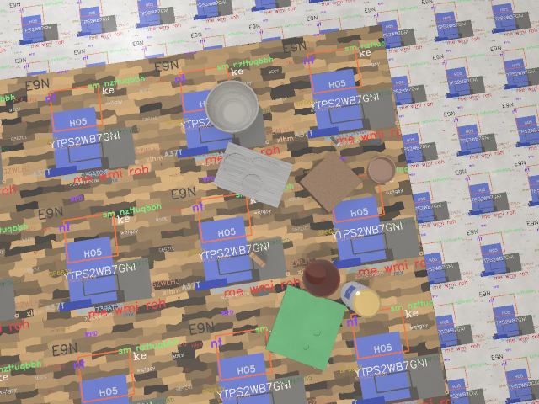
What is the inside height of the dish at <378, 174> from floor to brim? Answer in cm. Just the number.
2

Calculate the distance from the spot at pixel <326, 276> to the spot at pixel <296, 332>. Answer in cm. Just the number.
13

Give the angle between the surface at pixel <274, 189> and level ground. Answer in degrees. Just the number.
0

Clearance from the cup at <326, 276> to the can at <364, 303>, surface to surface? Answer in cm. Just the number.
3

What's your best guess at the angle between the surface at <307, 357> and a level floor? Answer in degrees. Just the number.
0

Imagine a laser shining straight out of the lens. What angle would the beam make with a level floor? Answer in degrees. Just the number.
85

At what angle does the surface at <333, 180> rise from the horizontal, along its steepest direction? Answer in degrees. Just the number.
0

